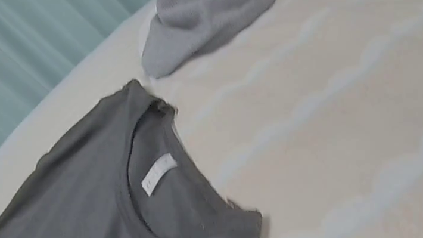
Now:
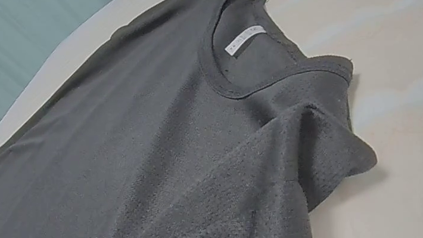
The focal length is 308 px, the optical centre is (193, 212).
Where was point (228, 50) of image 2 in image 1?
[144, 187]
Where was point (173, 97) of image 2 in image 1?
out of view
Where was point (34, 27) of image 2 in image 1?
out of view
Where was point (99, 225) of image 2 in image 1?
out of view
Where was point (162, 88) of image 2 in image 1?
[90, 233]
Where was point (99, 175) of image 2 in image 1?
out of view
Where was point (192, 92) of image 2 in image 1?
out of view
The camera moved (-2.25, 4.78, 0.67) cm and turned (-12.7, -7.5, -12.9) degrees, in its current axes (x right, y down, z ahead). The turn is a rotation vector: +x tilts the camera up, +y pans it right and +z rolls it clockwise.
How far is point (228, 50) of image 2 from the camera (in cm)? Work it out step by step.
Same point in image 1: (144, 187)
Lens distortion: too large to triangulate
Depth ≈ 20.9 cm
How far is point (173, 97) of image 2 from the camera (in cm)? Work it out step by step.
Same point in image 1: out of view, so can't triangulate
Depth ≈ 21.9 cm
